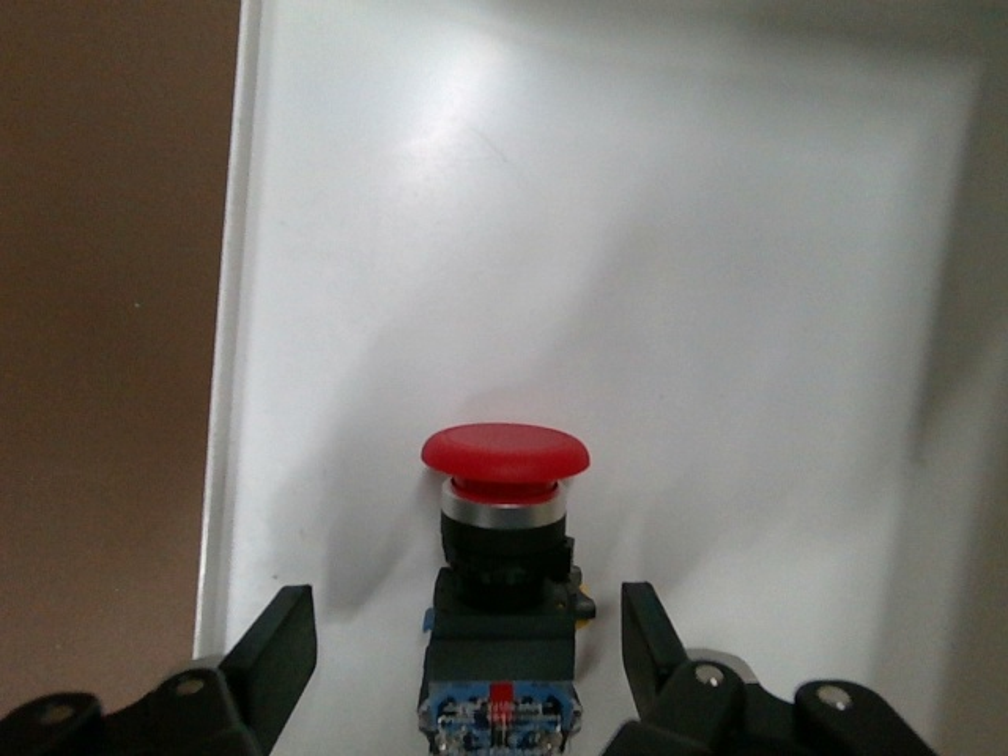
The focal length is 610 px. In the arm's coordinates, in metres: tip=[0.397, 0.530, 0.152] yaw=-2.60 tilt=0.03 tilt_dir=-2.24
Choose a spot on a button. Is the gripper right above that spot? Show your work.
Button: at (500, 591)
Where the gripper would land: (467, 602)
Offset right in the picture ≈ 0.008 m
Offset up in the picture ≈ 0.016 m
Picture right, in the arm's axes = (cos(yaw), sin(yaw)) = (cos(-2.60), sin(-2.60)) = (-0.857, -0.516)
Picture up, in the arm's axes = (-sin(yaw), cos(yaw)) = (0.516, -0.857)
Move = offset right * picture right + offset up * picture up = 0.008 * (-0.857, -0.516) + 0.016 * (0.516, -0.857) = (0.001, -0.018) m
Goal = tip + move = (0.397, 0.530) + (0.001, -0.018) = (0.398, 0.512) m
Distance to move = sqrt(0.001^2 + (-0.018)^2) = 0.018 m
Lined up (within 0.02 m)? 0.018 < 0.02, so yes
